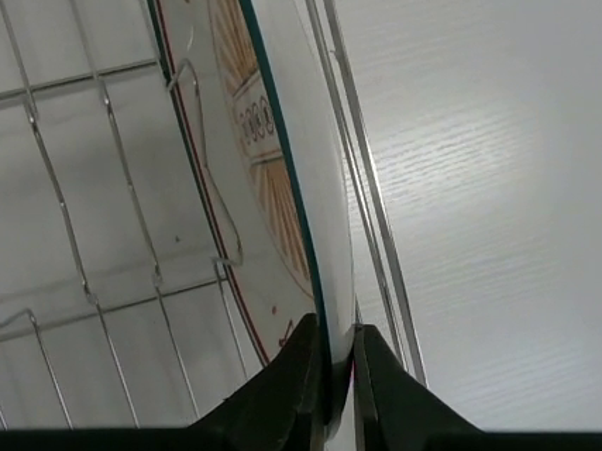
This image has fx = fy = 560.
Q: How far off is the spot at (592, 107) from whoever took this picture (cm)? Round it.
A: 31
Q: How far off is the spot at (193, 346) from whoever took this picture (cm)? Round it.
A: 30
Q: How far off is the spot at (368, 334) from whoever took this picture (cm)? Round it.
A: 13
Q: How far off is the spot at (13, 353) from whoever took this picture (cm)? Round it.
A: 30
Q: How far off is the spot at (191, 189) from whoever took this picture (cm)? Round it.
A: 30
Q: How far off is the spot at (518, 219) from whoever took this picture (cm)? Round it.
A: 31
